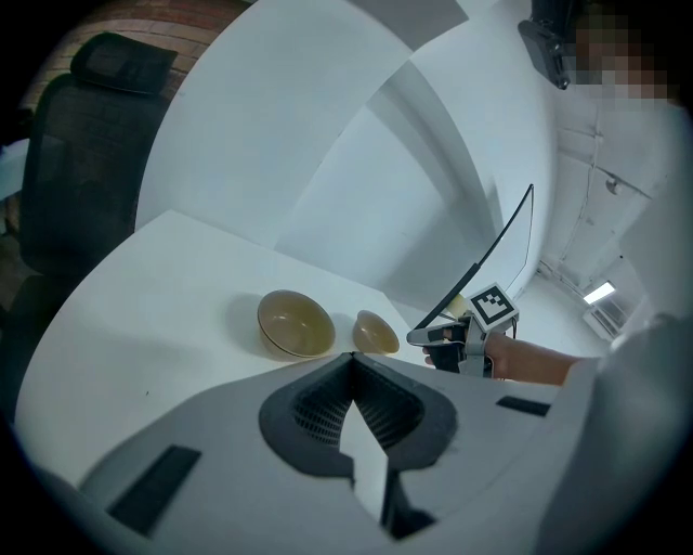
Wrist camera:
How far is the surface at (x=315, y=369) from me, looking through this camera?
Answer: 8cm.
How much deeper does the surface at (x=461, y=336) sit in the image than the surface at (x=494, y=310)?
Answer: 3cm.
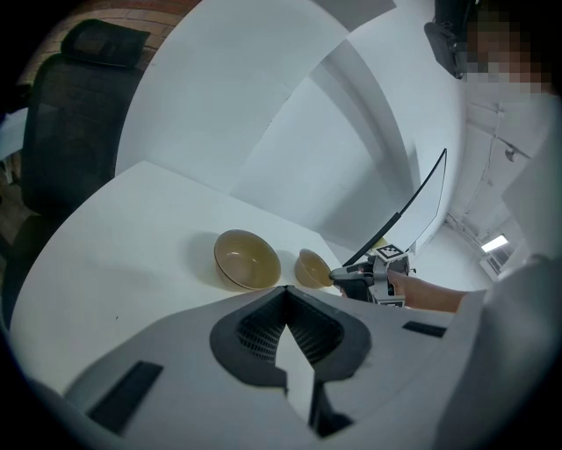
How far is the surface at (x=296, y=281) from me, looking through this camera?
Answer: 31cm.
How much deeper does the surface at (x=284, y=130) sit in the image than the surface at (x=387, y=270)?
Answer: 26cm.
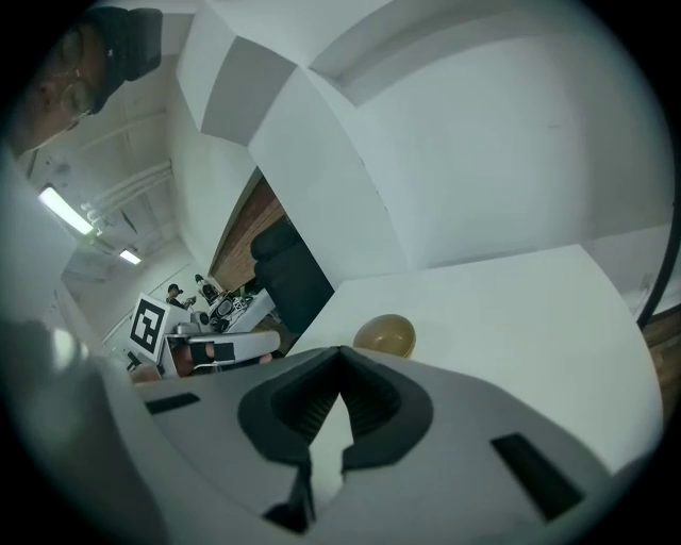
How far is the surface at (x=434, y=176) from me, looking through this camera?
Answer: 43cm.
How much deeper does the surface at (x=251, y=240) sit in the image than the surface at (x=461, y=257)?
Answer: 87cm.
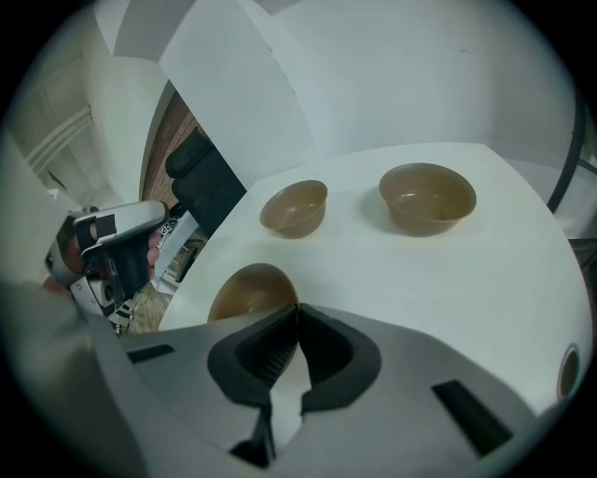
How far is the surface at (x=299, y=207) from me, looking through this camera?
Answer: 25cm.
How much deeper does the surface at (x=182, y=278) sit in the image than the surface at (x=238, y=230)?
Answer: 29cm.
